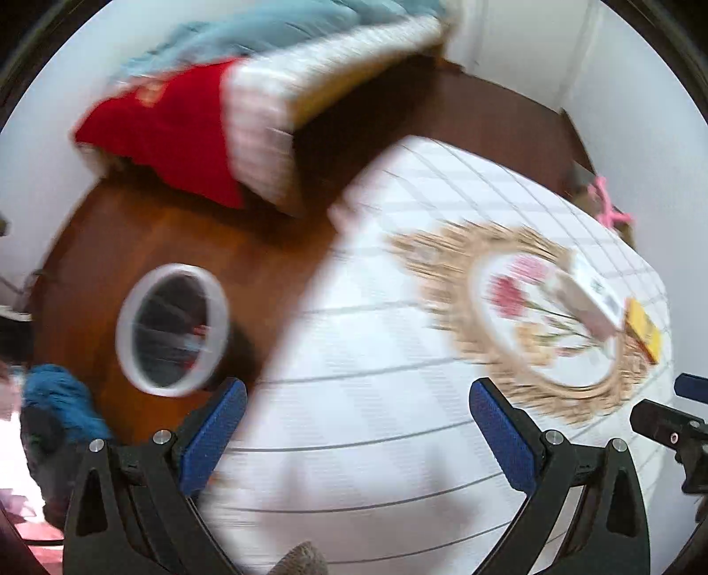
[request] Can you see the bin? Answer yes or no.
[reply] yes
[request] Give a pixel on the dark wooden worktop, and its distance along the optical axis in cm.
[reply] This image doesn't seem to have a dark wooden worktop in it.
[request] At which pixel can you see the tabletop, and how far away, in cm?
[reply] (354,442), 19.1 cm
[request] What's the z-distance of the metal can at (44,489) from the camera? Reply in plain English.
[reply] The camera can't see the metal can from here.
